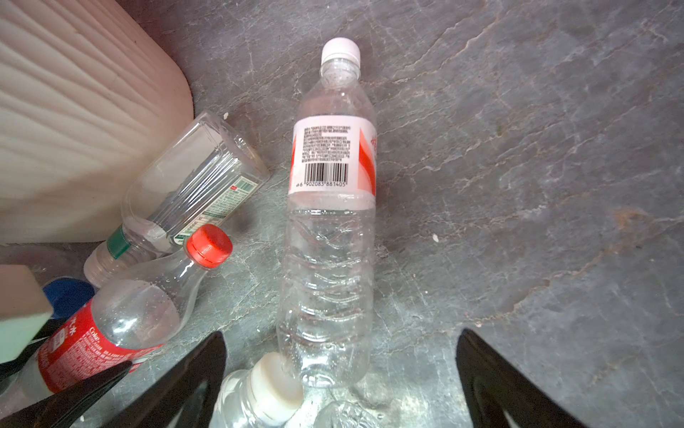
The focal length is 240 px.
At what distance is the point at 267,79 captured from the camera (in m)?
0.248

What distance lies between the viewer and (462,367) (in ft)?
0.291

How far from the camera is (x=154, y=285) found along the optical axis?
16.5 centimetres

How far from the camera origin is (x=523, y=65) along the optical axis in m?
0.201

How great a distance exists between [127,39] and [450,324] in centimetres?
32.9

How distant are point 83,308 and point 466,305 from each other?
27.2 cm

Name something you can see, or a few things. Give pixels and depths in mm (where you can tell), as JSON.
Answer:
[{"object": "white-capped bottle", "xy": [259, 393], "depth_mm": 154}, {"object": "white-and-red label", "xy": [332, 156], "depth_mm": 154}, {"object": "green-banded clear bottle", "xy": [193, 177]}, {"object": "red-labelled bottle", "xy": [111, 334], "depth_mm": 158}]

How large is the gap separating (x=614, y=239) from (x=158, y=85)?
0.380 m

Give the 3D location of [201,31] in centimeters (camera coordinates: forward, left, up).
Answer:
(27.6, 15.7, 18.9)

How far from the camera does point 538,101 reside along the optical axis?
19.4 centimetres

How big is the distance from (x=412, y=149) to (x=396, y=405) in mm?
187

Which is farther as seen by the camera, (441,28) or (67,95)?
(441,28)

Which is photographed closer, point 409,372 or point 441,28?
point 409,372

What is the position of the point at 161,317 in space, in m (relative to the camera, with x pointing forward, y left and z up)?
(0.168, 0.124, -0.072)

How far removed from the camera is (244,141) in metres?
0.235

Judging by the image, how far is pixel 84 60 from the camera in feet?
0.516

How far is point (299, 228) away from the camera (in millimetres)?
154

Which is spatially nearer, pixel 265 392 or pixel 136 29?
pixel 265 392
